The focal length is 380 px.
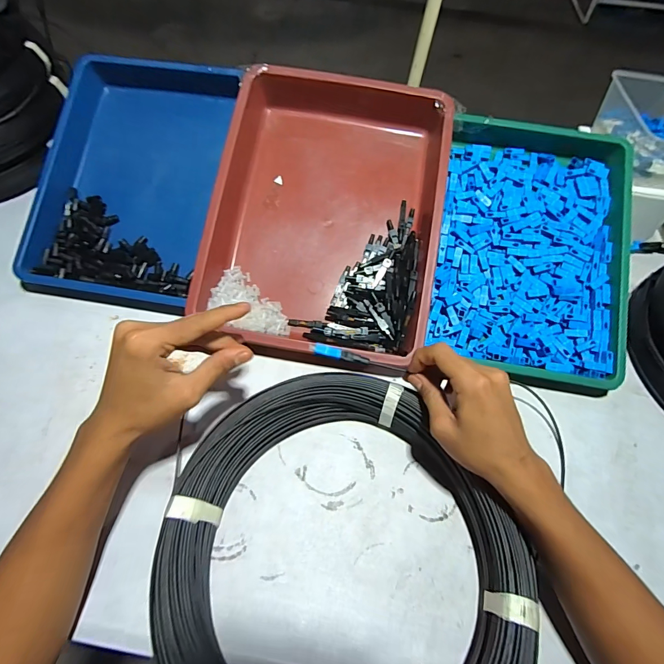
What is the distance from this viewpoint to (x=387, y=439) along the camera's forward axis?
1.323 ft

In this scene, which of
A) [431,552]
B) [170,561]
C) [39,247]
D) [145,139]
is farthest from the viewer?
[145,139]

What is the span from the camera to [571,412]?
43.6 cm

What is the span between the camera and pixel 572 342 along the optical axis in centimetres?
44.1

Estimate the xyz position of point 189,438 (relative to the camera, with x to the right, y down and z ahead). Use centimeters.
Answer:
(-14.6, 10.9, 38.8)

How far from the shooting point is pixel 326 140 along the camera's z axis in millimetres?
517

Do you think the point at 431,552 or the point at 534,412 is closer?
the point at 431,552

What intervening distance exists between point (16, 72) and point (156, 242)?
28.1 cm

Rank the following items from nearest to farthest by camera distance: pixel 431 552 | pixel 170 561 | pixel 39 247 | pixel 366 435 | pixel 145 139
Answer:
pixel 170 561 < pixel 431 552 < pixel 366 435 < pixel 39 247 < pixel 145 139

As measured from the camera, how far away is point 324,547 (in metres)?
0.344

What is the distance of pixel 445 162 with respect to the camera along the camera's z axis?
456mm

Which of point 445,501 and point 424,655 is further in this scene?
point 445,501

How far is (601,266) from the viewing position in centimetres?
46.1

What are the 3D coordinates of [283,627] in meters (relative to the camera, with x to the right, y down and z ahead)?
(-0.039, 0.238, 0.307)

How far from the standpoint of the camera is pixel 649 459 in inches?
15.92

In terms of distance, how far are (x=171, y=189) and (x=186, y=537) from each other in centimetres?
42.6

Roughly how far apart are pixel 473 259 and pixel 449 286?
0.161ft

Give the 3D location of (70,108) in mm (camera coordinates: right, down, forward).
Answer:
(-345, -295, 501)

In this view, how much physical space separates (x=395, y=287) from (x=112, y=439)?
32.3cm

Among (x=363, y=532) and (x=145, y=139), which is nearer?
(x=363, y=532)

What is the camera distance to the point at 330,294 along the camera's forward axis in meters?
0.472

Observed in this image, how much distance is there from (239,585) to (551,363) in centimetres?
39.0

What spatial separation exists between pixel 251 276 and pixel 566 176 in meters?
0.426
